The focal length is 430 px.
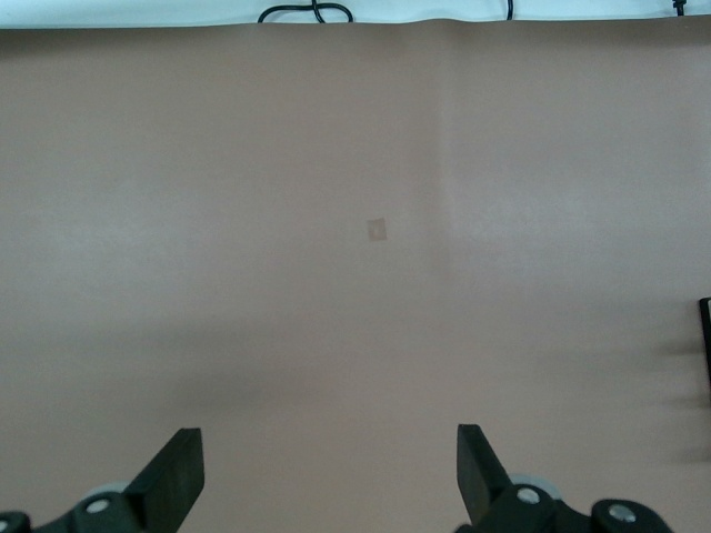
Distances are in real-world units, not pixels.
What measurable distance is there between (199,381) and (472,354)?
1.232 ft

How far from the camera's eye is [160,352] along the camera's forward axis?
58.6cm

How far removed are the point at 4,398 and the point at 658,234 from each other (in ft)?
3.03

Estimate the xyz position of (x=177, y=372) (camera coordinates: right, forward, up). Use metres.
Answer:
(-0.249, 0.586, -0.138)

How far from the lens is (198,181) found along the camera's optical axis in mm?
586

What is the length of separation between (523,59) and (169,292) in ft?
1.91

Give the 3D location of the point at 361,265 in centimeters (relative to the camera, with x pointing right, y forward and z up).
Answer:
(0.4, 58.8, 0.7)

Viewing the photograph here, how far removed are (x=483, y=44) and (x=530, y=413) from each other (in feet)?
1.68

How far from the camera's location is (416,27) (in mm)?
587

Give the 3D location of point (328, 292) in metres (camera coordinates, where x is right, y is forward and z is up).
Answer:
(-0.042, 0.588, -0.029)

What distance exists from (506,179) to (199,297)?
0.45m

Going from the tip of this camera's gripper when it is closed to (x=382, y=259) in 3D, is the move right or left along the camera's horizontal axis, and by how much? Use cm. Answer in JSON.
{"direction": "right", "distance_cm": 4.3}

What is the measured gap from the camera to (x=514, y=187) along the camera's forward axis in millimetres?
588

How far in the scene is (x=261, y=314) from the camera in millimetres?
587

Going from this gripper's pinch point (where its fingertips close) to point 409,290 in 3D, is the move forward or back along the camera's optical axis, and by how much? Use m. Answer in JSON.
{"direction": "forward", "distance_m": 0.424}

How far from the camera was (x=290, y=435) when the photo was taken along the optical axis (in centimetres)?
58.7

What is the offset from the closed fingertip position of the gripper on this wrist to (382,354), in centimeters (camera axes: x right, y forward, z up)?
(4.3, 42.4, -5.2)

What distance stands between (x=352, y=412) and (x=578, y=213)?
16.24 inches

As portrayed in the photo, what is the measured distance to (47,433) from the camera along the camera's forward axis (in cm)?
58.2

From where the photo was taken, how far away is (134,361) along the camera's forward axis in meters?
0.59

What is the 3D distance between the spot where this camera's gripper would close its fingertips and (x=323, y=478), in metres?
0.48

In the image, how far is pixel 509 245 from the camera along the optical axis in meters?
0.59
